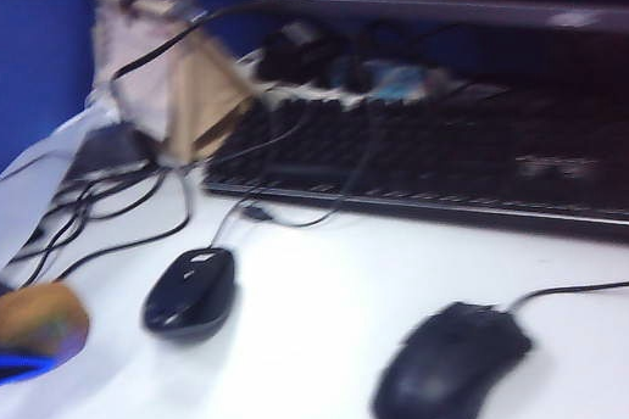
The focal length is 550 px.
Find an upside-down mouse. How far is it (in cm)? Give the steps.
Pixel: (190, 291)
Opposite edges: (161, 277), (231, 311)
Apparent size = √((231 - 161)² + (311 - 277)²) = 78 px
True size ≈ 6.3 cm
Depth = focal length · true size / apparent size = 550 · 6.3 / 78 = 44.4 cm
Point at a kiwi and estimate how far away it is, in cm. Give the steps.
Pixel: (32, 317)
Opposite edges: (25, 351), (38, 282)
Apparent size = √((38 - 25)² + (351 - 282)²) = 70 px
True size ≈ 4.3 cm
Depth = focal length · true size / apparent size = 550 · 4.3 / 70 = 33.8 cm
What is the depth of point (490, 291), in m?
0.419
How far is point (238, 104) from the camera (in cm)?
62.7
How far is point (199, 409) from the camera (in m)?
0.390
